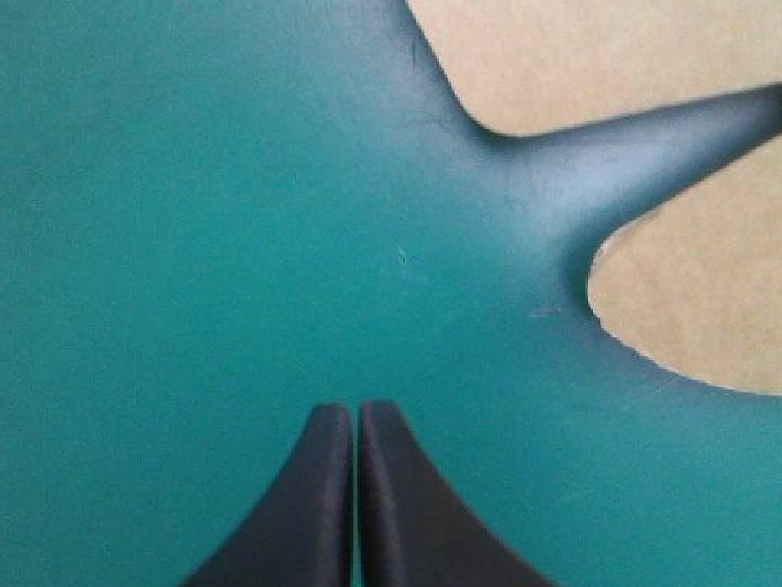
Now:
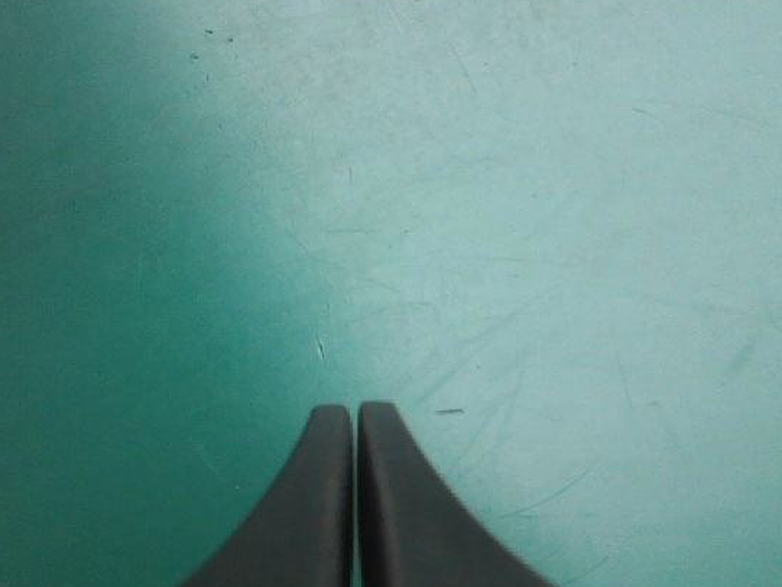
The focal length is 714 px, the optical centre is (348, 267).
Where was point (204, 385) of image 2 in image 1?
[284, 306]
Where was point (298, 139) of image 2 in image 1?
[339, 15]
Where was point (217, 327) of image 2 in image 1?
[286, 246]
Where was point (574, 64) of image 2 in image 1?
out of view
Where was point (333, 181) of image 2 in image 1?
[386, 65]
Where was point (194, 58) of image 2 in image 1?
out of view
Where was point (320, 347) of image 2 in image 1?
[395, 259]
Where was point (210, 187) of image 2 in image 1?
[249, 87]
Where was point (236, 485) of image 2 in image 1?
[332, 398]
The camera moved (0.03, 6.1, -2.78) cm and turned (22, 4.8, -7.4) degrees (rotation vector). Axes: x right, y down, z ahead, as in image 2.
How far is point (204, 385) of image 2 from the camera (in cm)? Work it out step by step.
Same point in image 1: (284, 306)
Lens distortion: small
Without the rotation = (284, 306) rotated by (-22, -4.8, 7.4) degrees = (189, 589)
Disparity in y = 589 - 385 = 204 px
Pixels from centre = 589 - 267 = 322 px
Depth = (focal length * move down - pixels from centre * move ahead) / disparity = (714 * 6.1 - 322 * (-2.78)) / 204 = (4355.4 - (-895.16)) / 204 = 5250.56 / 204 = 25.7 cm
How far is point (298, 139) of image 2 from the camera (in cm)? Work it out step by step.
Same point in image 1: (339, 15)
Lens distortion: small
Without the rotation = (339, 15) rotated by (-22, -4.8, 7.4) degrees = (294, 295)
Disparity in y = 295 - 139 = 156 px
Pixels from centre = 295 - 267 = 28 px
Depth = (focal length * move down - pixels from centre * move ahead) / disparity = (714 * 6.1 - 28 * (-2.78)) / 156 = (4355.4 - (-77.84)) / 156 = 4433.24 / 156 = 28.4 cm
